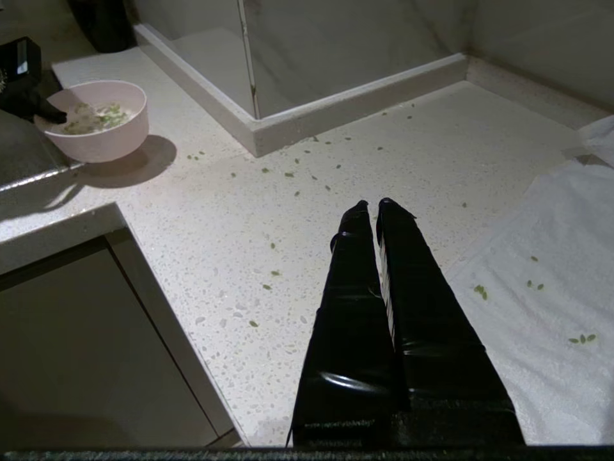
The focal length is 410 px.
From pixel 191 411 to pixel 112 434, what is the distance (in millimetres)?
146

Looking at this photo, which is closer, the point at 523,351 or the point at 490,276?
the point at 523,351

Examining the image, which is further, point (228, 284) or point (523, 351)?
point (228, 284)

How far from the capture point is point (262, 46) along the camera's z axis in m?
0.489

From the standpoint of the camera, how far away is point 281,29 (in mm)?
490

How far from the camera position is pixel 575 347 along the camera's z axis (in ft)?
1.054

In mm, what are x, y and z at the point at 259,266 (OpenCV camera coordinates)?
(-47, 36, 416)

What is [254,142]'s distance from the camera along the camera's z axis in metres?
0.541

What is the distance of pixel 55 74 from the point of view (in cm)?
76.2

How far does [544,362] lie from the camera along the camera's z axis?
1.032 ft

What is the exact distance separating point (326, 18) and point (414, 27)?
0.533 ft

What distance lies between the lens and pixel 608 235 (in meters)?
0.404

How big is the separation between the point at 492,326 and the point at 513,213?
0.159 m

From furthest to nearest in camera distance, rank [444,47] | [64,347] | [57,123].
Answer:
1. [444,47]
2. [64,347]
3. [57,123]

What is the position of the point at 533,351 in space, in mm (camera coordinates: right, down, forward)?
(186, 100, 324)

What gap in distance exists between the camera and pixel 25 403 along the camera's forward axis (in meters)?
0.617

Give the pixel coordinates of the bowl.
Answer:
(104, 127)

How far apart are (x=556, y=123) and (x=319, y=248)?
1.405 ft
